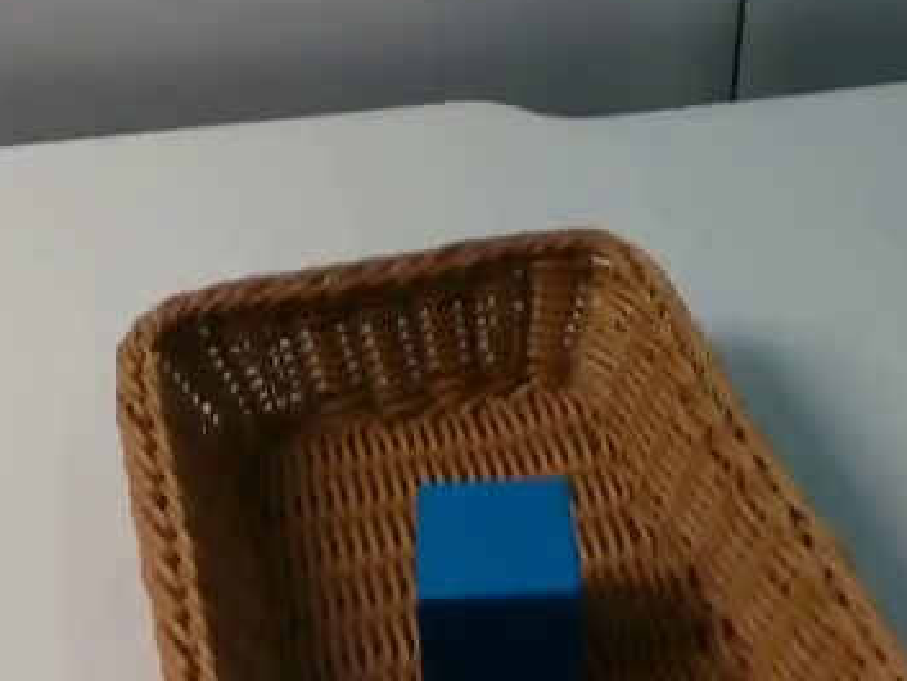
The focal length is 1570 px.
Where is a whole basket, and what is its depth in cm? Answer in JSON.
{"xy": [695, 433], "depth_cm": 54.1}
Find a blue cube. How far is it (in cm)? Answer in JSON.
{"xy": [497, 587], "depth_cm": 47.2}
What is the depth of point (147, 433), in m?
0.524
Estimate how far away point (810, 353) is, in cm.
66.7
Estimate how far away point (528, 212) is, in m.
0.743
